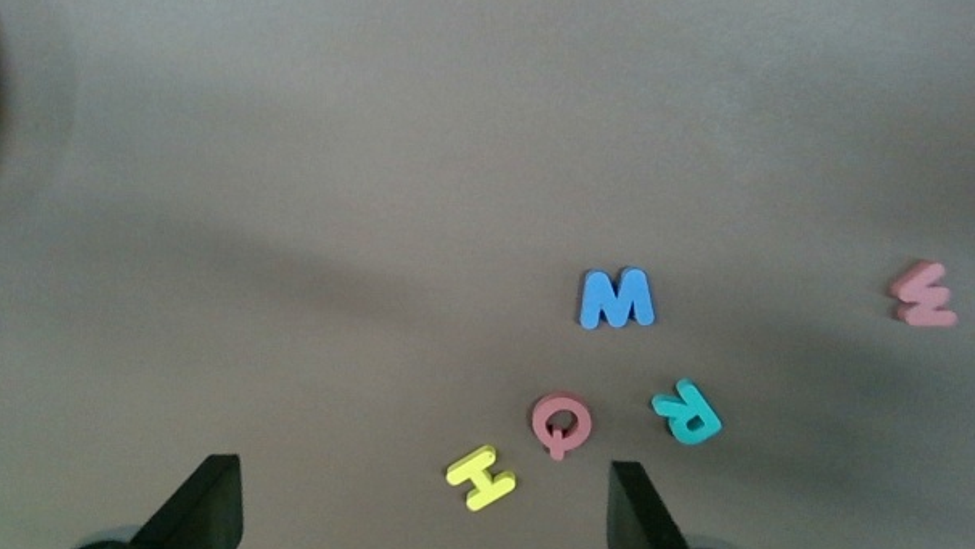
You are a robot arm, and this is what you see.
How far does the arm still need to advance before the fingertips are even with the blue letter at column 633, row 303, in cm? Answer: 17.0 cm
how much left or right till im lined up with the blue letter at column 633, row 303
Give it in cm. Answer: Right 9.9 cm
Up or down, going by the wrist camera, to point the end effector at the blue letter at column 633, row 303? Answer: Up
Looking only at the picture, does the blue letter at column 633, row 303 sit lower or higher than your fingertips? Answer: Higher
